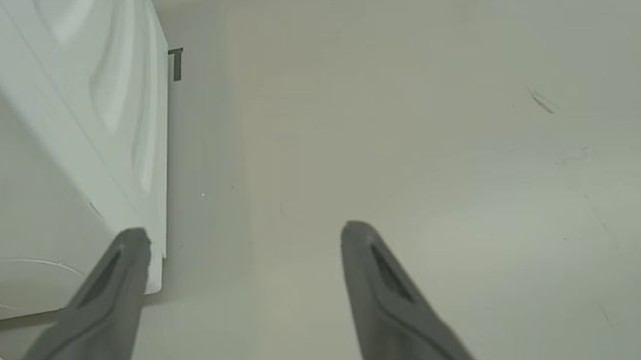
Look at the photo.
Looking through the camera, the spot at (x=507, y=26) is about 72.7 centimetres away.
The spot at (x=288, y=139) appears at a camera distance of 62.7 centimetres.
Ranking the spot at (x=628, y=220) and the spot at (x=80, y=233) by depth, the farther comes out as the spot at (x=628, y=220).
